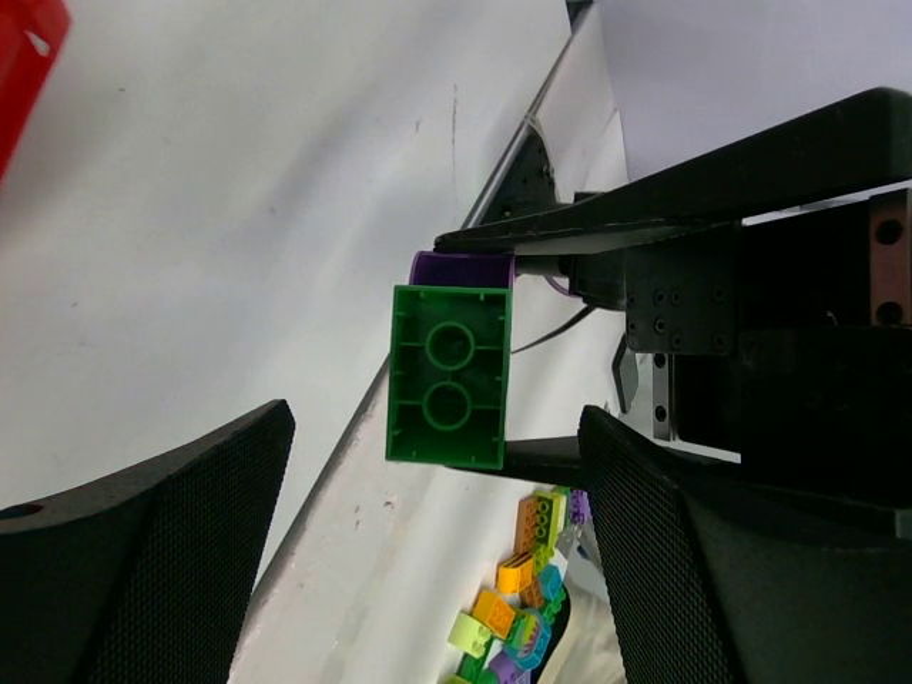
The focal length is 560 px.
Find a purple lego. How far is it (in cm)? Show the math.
Pixel: (432, 270)
Edges: (412, 268), (514, 271)
Apparent span = √((514 − 412)² + (271 − 268)²) = 102 px
Real span ≈ 2.9 cm
Distance from the camera = focal length × real span / apparent span = 560 × 2.9 / 102 = 15.9 cm
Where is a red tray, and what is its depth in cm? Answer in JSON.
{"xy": [33, 24], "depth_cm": 16.1}
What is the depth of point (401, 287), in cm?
14.4
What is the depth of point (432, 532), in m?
0.502
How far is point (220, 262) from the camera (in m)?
0.269
